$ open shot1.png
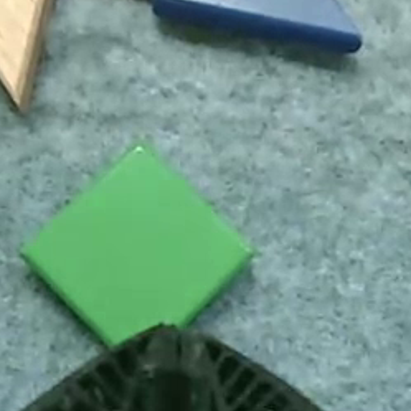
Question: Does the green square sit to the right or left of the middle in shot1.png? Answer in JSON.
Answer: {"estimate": "left"}

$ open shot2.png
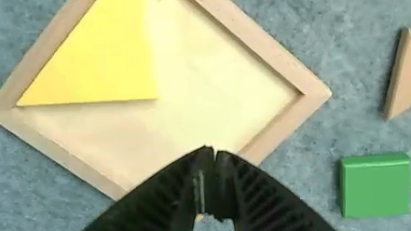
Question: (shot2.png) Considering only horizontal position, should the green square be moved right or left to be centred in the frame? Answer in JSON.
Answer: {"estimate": "left"}

